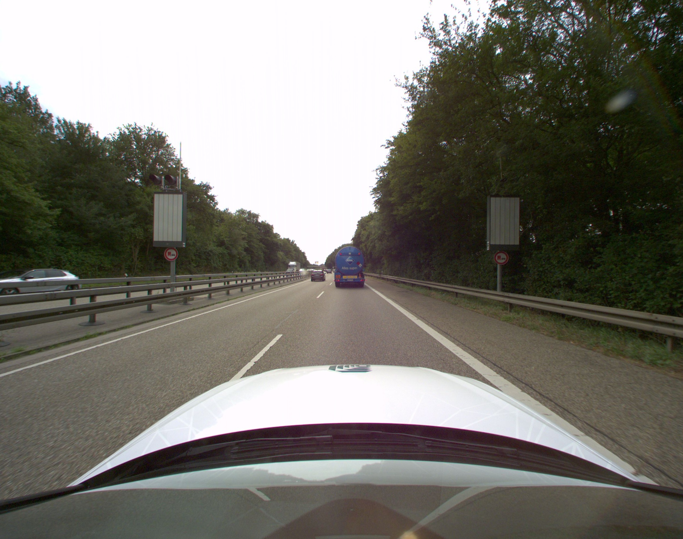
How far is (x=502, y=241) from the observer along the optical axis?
1090 cm

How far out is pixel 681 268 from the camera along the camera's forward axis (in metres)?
5.48

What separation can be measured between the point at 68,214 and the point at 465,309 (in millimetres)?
33755

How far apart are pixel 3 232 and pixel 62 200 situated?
7.79 m

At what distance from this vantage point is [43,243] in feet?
66.7

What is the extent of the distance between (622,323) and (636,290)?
115 inches

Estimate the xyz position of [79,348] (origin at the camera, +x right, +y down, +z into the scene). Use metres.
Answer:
(-5.39, 1.60, 5.17)

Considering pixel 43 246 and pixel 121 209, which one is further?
pixel 121 209

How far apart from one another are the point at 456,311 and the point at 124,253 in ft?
111

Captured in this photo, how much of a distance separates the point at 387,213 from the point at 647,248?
15.6m

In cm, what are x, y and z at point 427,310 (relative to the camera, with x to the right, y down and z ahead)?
(290, 151, 910)

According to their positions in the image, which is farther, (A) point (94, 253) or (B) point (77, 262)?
(A) point (94, 253)

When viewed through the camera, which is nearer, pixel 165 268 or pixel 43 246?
pixel 43 246

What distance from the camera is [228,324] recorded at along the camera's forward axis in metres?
7.29

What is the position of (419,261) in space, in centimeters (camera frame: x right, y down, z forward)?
(758, -65, 2635)

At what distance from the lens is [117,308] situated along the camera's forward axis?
7.35 m

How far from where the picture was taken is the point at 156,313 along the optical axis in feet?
29.0

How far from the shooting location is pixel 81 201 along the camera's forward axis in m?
22.7

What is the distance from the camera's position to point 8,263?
59.5 ft

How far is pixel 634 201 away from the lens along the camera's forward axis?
7.46 metres

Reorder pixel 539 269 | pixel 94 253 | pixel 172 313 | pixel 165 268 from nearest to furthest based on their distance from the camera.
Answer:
pixel 172 313 → pixel 539 269 → pixel 94 253 → pixel 165 268

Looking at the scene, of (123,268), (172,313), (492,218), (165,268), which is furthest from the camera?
(165,268)

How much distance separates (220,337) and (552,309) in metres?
8.03
